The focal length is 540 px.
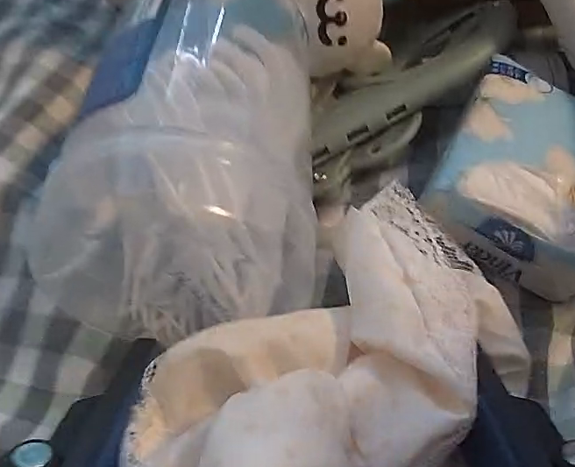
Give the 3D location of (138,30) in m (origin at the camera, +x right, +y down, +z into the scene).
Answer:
(-0.035, -0.048, 0.118)

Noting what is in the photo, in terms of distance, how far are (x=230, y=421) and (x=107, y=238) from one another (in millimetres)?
42

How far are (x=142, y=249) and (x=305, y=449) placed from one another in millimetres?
47

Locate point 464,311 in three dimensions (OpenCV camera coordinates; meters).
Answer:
(0.034, 0.015, 0.100)

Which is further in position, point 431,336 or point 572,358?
point 572,358

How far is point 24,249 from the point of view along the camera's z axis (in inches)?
5.87

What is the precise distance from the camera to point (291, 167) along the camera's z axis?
12.0 centimetres

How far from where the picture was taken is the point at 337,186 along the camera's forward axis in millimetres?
166

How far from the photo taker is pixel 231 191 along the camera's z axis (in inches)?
4.00

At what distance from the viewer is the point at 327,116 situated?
0.171 meters

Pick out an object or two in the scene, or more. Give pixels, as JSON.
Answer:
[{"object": "white lace-trimmed cloth", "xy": [324, 401]}]

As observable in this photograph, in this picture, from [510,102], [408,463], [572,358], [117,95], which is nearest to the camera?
[408,463]

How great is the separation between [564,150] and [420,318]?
83 millimetres

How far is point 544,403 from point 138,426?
3.76 inches

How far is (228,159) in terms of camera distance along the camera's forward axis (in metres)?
0.104

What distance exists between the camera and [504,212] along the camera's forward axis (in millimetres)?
128

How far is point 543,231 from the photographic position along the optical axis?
126 mm

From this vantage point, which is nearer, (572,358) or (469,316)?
(469,316)
